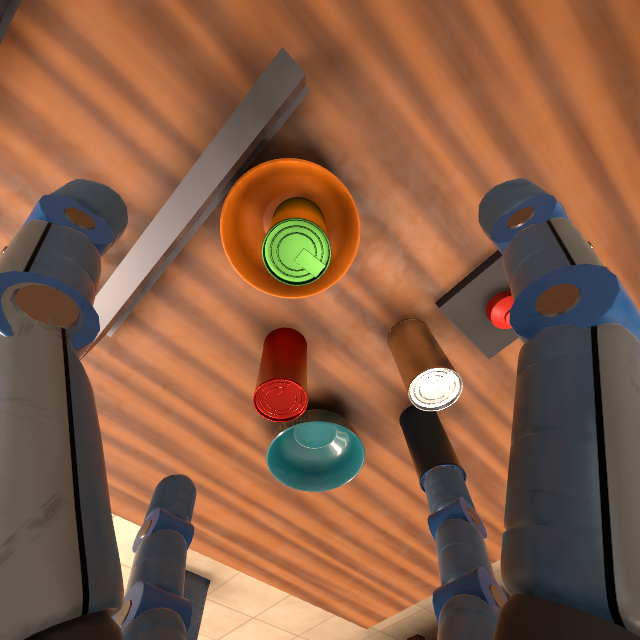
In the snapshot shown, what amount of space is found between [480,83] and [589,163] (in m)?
0.151

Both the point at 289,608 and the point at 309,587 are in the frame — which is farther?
the point at 289,608

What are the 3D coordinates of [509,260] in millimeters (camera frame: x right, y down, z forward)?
(44, -14, 83)

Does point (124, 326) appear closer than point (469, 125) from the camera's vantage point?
No

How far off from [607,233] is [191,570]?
2520 millimetres

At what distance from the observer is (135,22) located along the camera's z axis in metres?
0.313

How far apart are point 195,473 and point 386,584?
48.8cm

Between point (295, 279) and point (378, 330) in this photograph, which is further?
point (378, 330)

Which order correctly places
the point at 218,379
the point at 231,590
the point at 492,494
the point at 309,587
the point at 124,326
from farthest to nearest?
the point at 231,590
the point at 309,587
the point at 492,494
the point at 218,379
the point at 124,326

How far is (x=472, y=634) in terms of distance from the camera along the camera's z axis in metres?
0.093

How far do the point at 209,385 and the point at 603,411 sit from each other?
1.619 ft

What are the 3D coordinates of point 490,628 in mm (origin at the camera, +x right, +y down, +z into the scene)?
(45, 82, 95)

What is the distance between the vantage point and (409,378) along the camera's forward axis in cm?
37.7

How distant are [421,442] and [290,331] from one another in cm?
22.4

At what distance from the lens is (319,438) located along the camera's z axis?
0.539 meters

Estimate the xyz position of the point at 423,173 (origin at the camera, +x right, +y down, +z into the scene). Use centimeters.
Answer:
(11.0, -15.5, 37.9)

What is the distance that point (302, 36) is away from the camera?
1.056 feet

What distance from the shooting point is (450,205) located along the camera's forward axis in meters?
0.395

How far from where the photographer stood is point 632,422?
0.147 feet

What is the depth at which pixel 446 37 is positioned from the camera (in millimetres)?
326

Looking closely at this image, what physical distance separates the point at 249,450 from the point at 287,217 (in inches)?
15.67

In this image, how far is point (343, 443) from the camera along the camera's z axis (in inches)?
21.08

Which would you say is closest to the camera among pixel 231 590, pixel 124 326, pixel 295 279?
pixel 295 279
